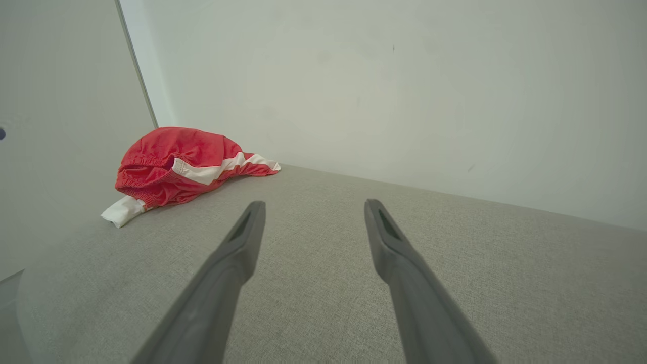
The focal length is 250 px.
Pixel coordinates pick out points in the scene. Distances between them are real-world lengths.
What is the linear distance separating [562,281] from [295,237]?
0.292m

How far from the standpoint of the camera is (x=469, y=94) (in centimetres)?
49.3

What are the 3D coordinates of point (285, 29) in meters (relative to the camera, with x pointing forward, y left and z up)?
(0.660, 0.102, 0.465)

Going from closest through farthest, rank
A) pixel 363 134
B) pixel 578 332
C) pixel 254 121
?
pixel 578 332, pixel 363 134, pixel 254 121

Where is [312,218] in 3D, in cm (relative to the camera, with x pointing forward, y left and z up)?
(36.5, 1.6, -2.5)

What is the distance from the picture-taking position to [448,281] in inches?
9.70

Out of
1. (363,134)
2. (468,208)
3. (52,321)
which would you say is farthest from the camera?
(363,134)

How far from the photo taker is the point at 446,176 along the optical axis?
57.9cm

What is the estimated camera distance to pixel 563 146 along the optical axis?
1.447 feet

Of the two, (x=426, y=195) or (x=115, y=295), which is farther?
(x=426, y=195)

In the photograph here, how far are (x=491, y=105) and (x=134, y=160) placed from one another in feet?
2.218

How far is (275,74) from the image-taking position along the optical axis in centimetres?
73.3

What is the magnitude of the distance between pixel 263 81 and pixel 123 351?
75.1cm

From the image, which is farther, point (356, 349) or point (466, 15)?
point (466, 15)

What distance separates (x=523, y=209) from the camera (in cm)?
37.4

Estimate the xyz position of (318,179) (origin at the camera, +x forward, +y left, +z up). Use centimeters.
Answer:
(50.9, 1.0, 4.4)

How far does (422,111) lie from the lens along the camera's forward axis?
55.4 cm

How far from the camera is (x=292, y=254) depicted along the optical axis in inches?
11.84

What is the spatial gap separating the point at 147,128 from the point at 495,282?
51.15 inches

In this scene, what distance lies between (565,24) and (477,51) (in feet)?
0.433

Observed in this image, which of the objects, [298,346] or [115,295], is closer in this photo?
[298,346]

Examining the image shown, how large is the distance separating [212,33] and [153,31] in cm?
38.5

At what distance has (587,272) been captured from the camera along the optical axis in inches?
9.60
